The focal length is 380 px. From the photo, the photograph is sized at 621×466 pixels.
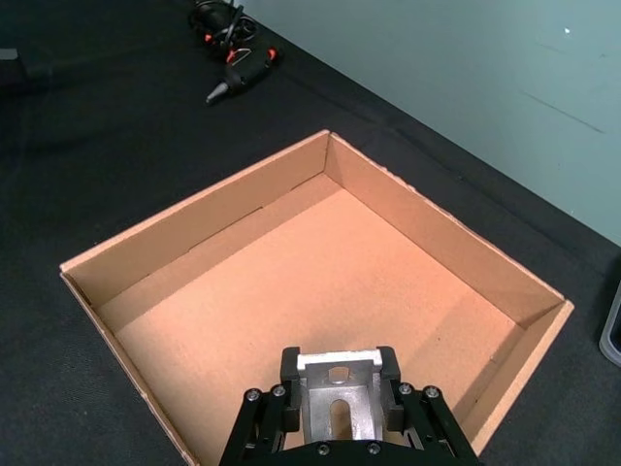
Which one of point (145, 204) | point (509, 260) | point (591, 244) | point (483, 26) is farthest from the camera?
point (483, 26)

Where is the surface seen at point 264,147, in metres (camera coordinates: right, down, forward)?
(-0.040, -0.077, 0.337)

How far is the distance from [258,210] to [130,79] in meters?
0.218

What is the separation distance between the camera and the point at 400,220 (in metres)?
0.283

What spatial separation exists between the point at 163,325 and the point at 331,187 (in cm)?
16.3

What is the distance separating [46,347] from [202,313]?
0.276ft

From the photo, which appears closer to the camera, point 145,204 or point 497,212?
point 145,204

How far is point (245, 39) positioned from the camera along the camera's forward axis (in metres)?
0.385

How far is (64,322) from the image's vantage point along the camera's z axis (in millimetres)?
217

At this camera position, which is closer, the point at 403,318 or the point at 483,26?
the point at 403,318

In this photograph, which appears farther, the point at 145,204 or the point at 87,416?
the point at 145,204

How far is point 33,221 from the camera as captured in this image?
0.258m

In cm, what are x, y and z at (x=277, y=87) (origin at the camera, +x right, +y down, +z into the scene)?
(-3.4, -15.2, 39.8)

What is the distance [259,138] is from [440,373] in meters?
0.239

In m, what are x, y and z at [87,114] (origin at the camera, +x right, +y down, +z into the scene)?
(-0.198, -0.107, 0.337)

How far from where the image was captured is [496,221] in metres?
0.308

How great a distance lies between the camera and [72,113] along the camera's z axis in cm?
33.5

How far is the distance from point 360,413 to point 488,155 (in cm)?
60.1

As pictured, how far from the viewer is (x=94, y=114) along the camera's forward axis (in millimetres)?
339

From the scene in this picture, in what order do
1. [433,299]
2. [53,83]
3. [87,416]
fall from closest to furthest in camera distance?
[87,416]
[433,299]
[53,83]

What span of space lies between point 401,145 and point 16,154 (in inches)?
12.64

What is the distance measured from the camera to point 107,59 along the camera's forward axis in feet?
1.302

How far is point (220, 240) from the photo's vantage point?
0.265 m
